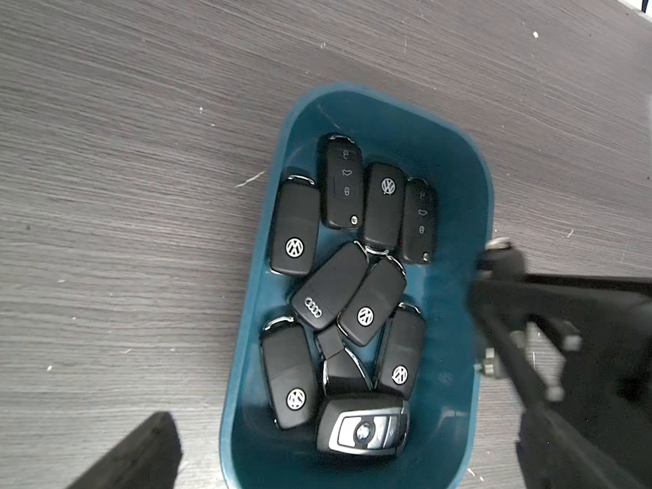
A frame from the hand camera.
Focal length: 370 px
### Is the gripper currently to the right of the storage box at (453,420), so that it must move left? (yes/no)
No

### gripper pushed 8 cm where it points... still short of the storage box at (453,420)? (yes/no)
Yes

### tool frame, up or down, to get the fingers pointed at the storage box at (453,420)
Down

